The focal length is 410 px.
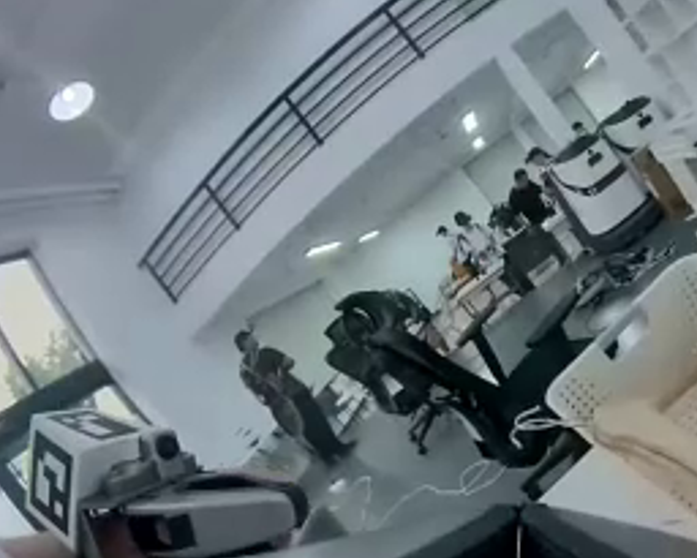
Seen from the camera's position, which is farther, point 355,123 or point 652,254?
point 355,123

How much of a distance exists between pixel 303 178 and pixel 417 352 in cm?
398.3

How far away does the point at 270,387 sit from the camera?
14.498ft

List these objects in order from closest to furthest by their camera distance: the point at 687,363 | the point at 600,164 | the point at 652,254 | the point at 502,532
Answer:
the point at 502,532 → the point at 687,363 → the point at 652,254 → the point at 600,164

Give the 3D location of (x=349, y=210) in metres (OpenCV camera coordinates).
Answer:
(0.000, -0.805, 5.065)

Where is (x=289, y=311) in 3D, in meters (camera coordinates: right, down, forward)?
(-0.743, 0.406, 5.492)

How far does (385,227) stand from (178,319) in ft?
9.815

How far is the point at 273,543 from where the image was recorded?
0.713 ft

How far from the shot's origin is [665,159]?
2.296 metres

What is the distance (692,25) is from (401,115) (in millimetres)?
3059

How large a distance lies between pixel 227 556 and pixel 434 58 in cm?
476.6

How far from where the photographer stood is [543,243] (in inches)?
158.52

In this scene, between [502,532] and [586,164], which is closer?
[502,532]

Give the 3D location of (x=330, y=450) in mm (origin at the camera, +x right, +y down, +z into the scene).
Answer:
(-266, 1808, 4373)

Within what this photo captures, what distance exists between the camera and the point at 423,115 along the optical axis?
172.41 inches

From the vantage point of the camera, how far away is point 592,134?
3.135m

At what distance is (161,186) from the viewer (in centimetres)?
540.1

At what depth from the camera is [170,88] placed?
5.075 meters

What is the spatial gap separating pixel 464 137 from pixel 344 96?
1410 millimetres

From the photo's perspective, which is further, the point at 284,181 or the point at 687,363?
the point at 284,181

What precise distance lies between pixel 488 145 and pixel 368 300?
3.842 metres

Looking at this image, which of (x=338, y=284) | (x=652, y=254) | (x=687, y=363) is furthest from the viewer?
(x=338, y=284)

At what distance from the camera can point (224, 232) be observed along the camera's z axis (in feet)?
17.466
